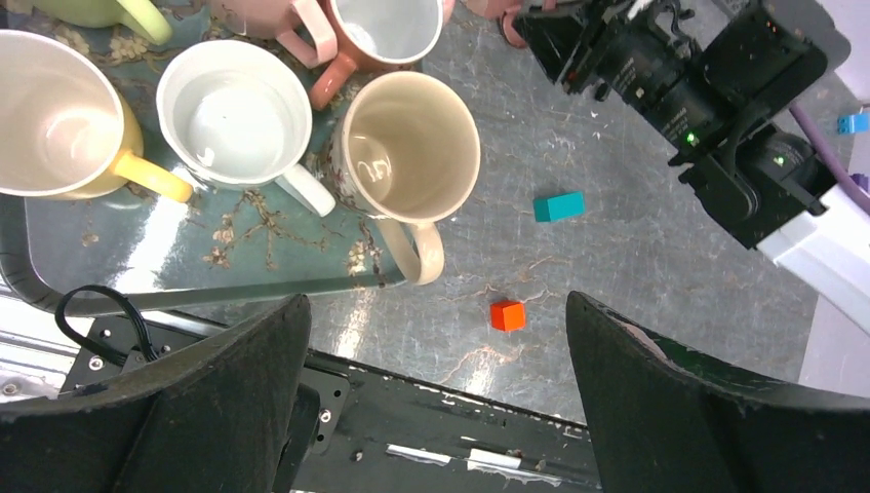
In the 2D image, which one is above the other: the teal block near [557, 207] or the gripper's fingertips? the teal block near [557, 207]
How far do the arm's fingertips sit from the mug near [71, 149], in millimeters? 311
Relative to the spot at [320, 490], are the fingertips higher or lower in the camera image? higher
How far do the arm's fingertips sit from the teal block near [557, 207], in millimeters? 354
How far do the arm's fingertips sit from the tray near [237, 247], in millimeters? 263
